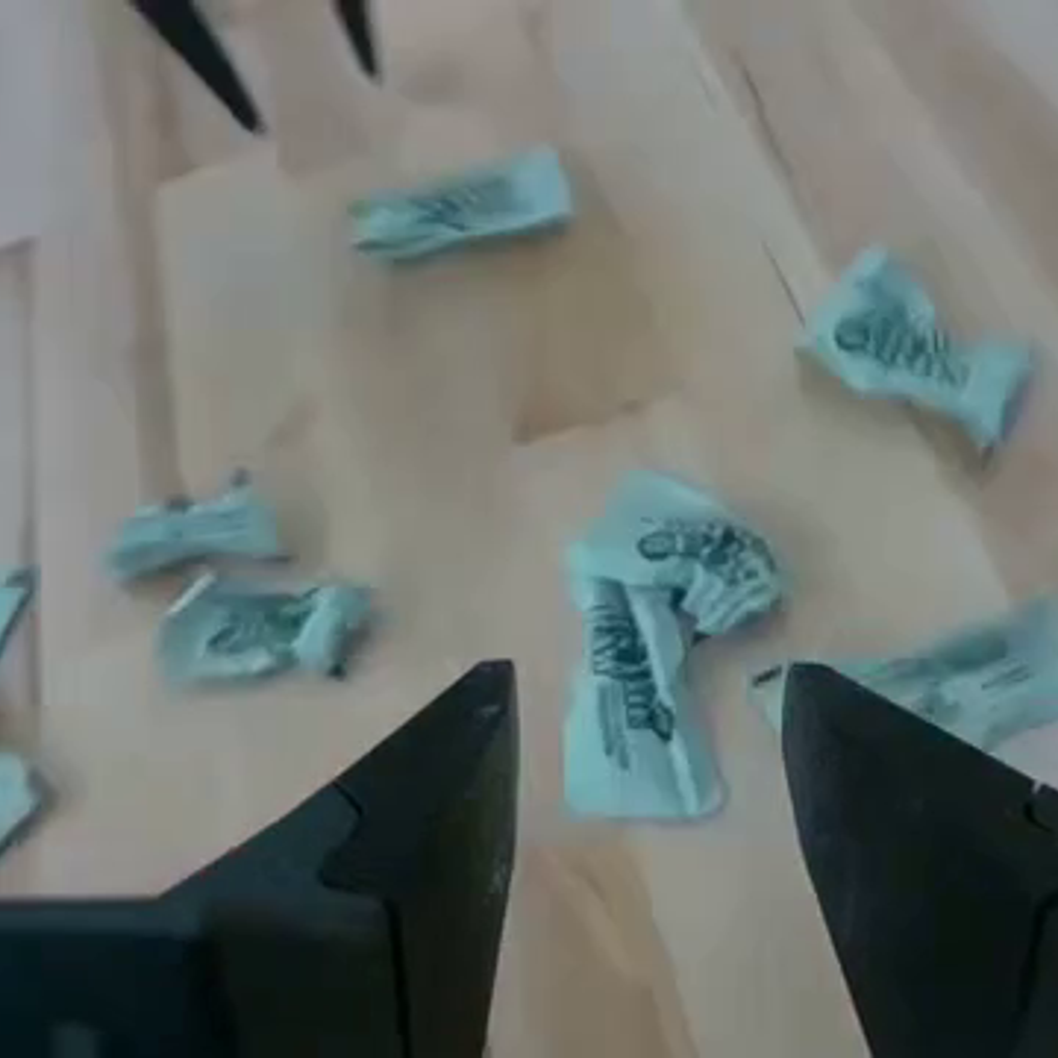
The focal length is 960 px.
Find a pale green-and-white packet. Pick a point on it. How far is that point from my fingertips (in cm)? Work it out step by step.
Where the fingertips would meet: at (655, 703), depth: about 11.0 cm
Pale green-and-white packet: at (504, 201), depth: about 26.4 cm
Forward = object depth - fingertip depth = 26.4 - 11.0 = 15.4 cm
Right of the fingertips: about -2.8 cm
Down from the fingertips: about -11.2 cm
Distance = sqrt(forward^2 + right^2 + down^2) = sqrt(15.4^2 + (-2.8)^2 + (-11.2)^2) = 19.2 cm
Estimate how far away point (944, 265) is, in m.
0.23
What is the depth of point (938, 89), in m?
0.26
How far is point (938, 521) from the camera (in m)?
0.21
